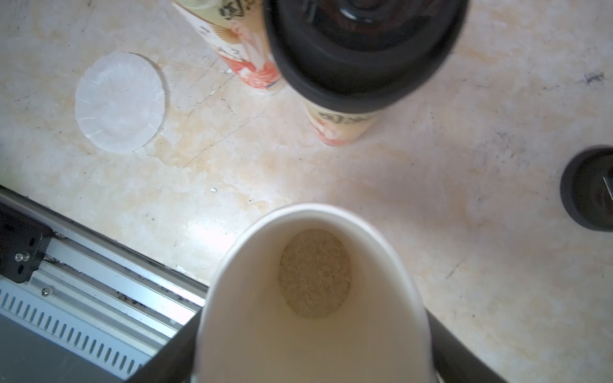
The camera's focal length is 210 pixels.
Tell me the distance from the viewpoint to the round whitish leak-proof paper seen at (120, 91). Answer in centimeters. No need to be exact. Estimated at 28 centimeters.
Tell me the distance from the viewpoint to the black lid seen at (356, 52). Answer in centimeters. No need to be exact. Estimated at 8 centimeters.
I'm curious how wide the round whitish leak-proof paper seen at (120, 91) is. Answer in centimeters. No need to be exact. Maybe 12 centimeters.
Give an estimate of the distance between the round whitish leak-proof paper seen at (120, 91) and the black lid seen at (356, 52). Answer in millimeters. Just about 335 millimeters.
